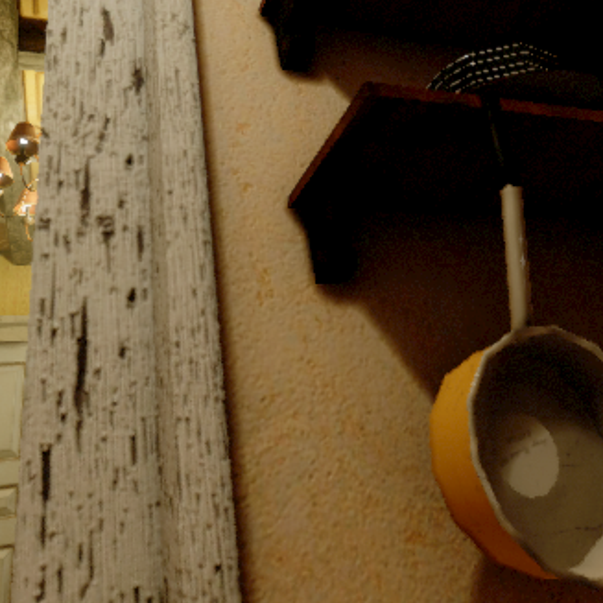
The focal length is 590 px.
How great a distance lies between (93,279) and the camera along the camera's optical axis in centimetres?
74

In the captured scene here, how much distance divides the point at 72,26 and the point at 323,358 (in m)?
0.62

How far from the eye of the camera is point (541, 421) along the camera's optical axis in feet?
2.34

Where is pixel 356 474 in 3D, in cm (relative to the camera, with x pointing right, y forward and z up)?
(7, 79, -21)

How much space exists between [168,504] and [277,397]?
18 centimetres

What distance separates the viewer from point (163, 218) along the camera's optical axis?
0.75 metres

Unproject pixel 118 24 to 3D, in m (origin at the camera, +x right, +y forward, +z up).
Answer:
(-0.29, 0.88, 0.44)

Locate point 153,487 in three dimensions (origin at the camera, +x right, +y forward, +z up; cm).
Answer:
(-16, 70, -20)

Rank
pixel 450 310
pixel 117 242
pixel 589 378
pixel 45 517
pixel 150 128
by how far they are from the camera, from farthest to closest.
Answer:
pixel 450 310, pixel 150 128, pixel 117 242, pixel 589 378, pixel 45 517

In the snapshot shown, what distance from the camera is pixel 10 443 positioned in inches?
180

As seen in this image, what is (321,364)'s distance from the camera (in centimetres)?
82

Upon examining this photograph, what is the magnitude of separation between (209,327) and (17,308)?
4601 millimetres

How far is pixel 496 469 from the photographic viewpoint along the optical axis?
2.21 feet

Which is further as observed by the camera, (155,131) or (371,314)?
(371,314)

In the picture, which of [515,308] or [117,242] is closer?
[515,308]

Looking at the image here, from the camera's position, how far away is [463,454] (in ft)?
1.99

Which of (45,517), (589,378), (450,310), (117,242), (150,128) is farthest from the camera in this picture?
(450,310)

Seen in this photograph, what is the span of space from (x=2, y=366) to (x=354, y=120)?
471 cm

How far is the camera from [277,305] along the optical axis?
2.72 feet

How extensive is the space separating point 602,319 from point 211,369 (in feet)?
2.31

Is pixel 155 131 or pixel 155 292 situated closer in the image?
pixel 155 292

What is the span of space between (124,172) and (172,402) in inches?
12.9

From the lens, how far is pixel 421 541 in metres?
0.79
